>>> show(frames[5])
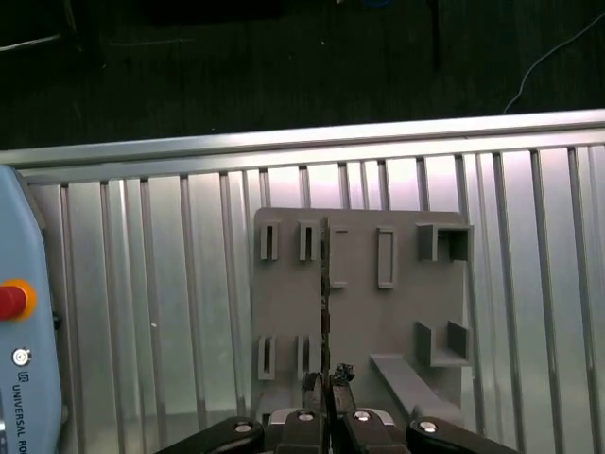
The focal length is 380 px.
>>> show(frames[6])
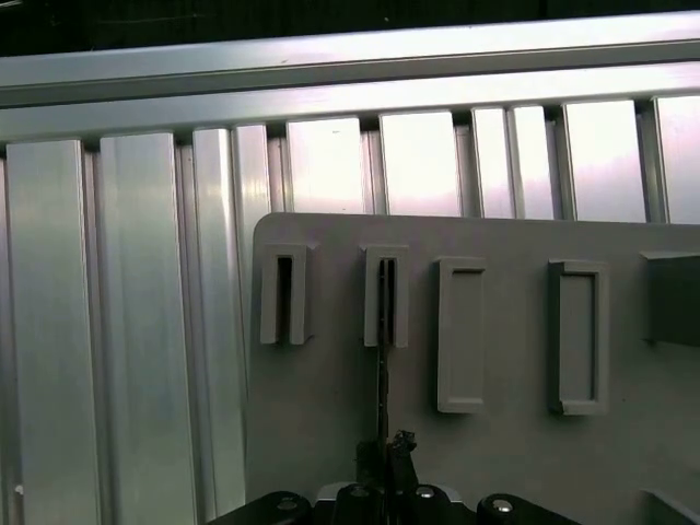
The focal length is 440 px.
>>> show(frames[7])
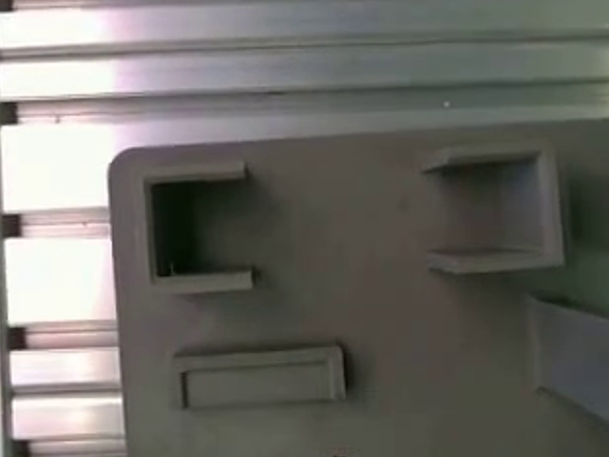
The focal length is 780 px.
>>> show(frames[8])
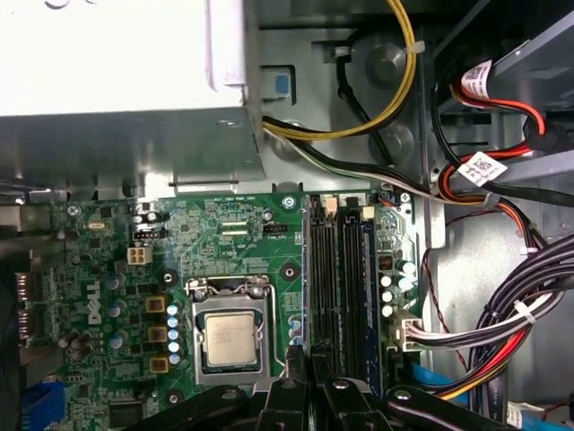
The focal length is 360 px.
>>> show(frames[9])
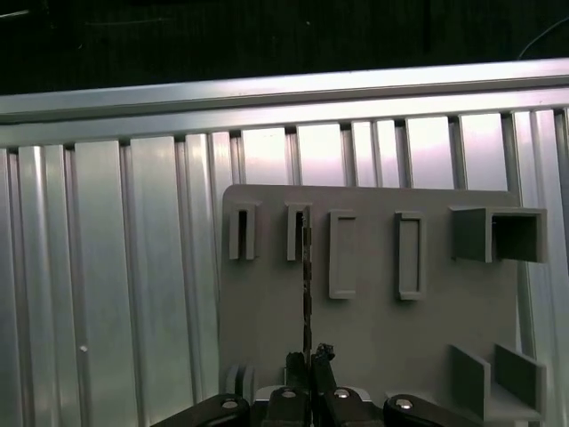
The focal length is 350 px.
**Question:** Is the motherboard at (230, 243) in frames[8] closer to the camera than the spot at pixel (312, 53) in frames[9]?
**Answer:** Yep.

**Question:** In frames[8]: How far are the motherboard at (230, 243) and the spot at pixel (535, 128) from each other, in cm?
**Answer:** 16.8 centimeters.

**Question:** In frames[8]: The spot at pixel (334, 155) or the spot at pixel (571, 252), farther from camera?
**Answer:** The spot at pixel (334, 155).

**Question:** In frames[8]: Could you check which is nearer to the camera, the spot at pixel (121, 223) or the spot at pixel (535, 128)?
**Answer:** The spot at pixel (535, 128).

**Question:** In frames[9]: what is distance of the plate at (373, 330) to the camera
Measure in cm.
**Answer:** 24.4 centimeters.

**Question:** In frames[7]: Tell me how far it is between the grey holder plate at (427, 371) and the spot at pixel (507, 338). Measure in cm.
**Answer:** 3.0 centimeters.

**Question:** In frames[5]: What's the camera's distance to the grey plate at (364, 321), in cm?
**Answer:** 36.7 centimeters.

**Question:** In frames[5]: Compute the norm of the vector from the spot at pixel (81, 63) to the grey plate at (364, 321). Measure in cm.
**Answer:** 128.8 centimeters.

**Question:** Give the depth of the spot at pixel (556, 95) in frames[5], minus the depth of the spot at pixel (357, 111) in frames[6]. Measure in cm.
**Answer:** 106.6 centimeters.

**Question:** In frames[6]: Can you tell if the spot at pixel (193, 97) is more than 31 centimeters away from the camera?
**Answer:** Nope.

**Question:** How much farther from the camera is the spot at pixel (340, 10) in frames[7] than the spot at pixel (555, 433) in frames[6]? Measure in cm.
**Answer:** 10.2 centimeters.

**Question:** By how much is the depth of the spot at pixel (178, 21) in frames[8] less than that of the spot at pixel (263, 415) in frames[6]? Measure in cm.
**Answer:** 9.6 centimeters.

